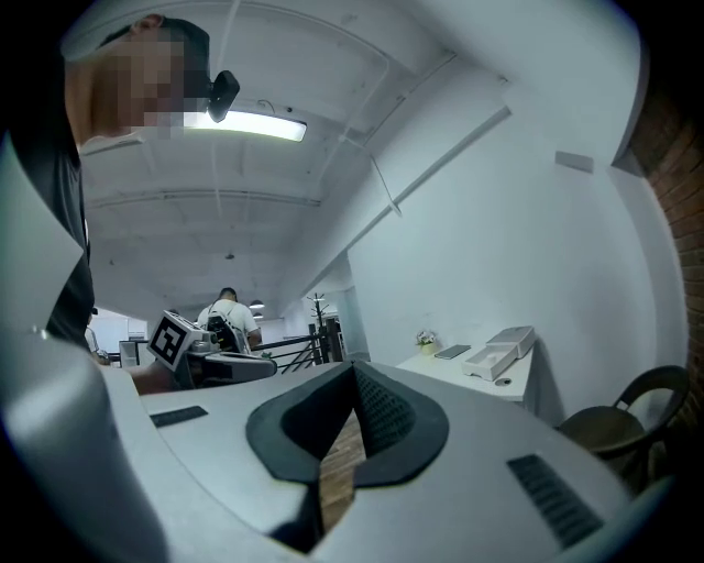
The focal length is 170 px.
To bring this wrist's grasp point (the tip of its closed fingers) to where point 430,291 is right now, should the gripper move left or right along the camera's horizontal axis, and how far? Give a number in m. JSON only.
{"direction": "right", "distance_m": 0.649}

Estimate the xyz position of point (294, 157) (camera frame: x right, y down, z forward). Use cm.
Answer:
(-87.3, -180.7, 205.4)

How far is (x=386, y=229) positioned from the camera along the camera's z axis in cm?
171.1

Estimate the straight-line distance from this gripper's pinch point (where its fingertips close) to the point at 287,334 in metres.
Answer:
5.548

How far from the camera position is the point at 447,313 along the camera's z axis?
117.5 centimetres

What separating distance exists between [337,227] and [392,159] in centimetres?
127.4

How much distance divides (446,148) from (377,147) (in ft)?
3.057

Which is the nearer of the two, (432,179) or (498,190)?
(498,190)

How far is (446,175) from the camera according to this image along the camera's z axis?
1.092 m

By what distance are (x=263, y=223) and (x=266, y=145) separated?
1890mm

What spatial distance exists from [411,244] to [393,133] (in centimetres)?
124.6

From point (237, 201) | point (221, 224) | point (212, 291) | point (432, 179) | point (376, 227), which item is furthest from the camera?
point (212, 291)

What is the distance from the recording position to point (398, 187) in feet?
4.752

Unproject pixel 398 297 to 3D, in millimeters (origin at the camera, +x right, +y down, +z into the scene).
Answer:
(452, 176, 1610)

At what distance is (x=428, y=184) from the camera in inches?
48.69

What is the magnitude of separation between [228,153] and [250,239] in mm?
2349

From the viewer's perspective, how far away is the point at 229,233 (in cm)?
323.8

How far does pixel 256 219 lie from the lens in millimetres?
3147

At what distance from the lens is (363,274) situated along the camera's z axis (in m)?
2.096

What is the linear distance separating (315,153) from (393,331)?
2636 mm

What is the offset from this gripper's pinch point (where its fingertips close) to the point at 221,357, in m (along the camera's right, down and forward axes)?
(-0.174, 0.055, 0.074)

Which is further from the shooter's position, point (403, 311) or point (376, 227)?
point (376, 227)

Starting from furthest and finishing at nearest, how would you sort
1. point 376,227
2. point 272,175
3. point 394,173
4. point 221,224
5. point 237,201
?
point 221,224, point 237,201, point 272,175, point 376,227, point 394,173

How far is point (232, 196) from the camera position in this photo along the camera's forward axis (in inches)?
88.61

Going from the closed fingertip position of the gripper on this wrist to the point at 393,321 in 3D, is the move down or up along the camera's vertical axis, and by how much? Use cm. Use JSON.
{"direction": "down", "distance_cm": 38.5}

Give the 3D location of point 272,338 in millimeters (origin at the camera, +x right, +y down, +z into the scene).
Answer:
(-2627, 1894, 4904)
